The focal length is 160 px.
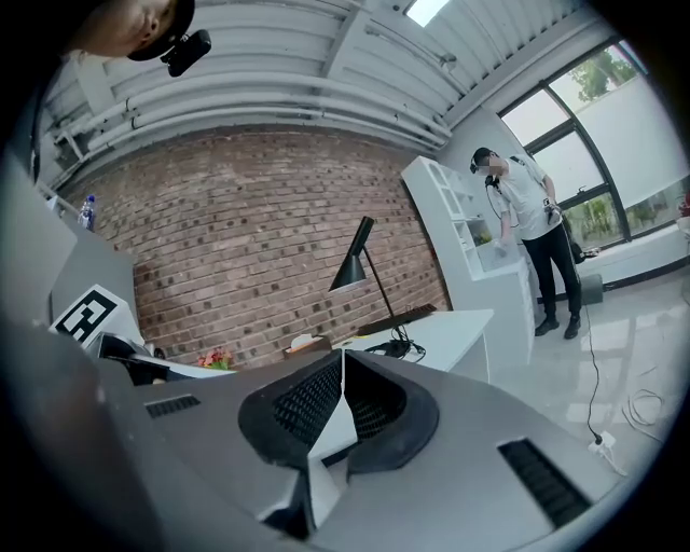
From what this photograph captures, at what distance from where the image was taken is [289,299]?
0.84m

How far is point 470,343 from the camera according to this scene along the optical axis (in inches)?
17.34

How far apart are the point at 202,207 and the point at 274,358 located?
94.3 cm

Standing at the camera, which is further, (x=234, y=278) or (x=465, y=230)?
(x=465, y=230)

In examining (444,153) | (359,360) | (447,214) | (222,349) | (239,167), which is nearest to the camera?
(359,360)

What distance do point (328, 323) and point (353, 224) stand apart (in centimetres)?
67.9

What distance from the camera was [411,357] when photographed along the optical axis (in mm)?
483

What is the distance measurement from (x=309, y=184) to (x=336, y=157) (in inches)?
16.79

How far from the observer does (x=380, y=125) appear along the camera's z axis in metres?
1.36

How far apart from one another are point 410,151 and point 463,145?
0.80m

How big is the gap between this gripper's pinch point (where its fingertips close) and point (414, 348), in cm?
53.6

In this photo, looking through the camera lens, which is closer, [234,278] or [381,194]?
[234,278]

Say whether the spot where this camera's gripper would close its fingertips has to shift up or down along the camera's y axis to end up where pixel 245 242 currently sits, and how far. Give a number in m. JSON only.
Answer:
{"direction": "up", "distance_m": 0.227}

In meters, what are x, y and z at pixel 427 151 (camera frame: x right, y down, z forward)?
(1.218, -1.844, 1.965)

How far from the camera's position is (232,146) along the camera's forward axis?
0.85 meters

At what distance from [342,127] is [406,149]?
0.92 m

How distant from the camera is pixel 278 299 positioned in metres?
0.82

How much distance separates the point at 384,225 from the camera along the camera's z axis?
123.0 cm

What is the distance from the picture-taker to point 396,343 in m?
0.58

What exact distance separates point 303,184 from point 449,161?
2.18 m

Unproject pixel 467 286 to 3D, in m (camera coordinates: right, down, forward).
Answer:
(0.967, 0.099, 1.130)

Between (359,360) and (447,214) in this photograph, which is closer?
(359,360)

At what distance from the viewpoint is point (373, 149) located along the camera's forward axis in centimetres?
143.5

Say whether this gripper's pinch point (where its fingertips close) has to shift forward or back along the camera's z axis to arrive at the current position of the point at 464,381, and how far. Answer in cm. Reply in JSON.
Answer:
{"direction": "back", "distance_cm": 4.6}

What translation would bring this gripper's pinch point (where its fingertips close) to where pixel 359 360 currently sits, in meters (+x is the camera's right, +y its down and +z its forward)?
(0.015, 0.000, -0.013)

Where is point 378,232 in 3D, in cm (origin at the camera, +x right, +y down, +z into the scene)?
(24.4, -31.3, 119.3)

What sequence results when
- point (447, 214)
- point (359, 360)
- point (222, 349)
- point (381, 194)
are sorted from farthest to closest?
1. point (381, 194)
2. point (447, 214)
3. point (222, 349)
4. point (359, 360)
